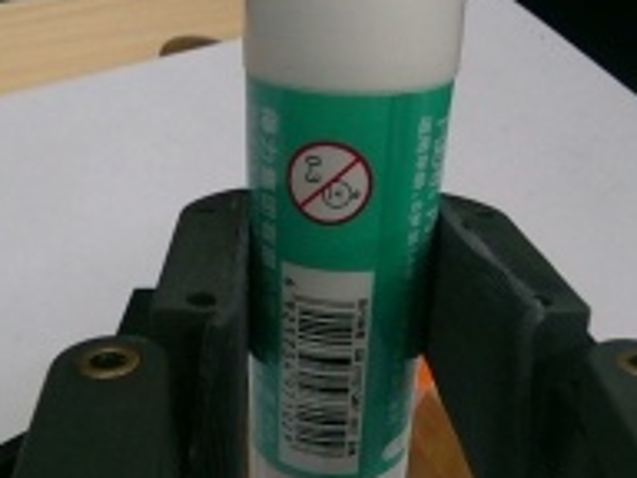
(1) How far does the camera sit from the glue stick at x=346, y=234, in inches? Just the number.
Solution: 3.6
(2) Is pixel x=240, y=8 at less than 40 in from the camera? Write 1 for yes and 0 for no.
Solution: 1
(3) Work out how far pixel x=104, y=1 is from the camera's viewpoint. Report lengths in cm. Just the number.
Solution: 43.1
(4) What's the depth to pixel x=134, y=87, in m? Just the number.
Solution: 0.356
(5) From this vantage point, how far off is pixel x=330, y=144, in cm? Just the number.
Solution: 8.7
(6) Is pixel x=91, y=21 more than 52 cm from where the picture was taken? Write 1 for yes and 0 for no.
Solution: 0
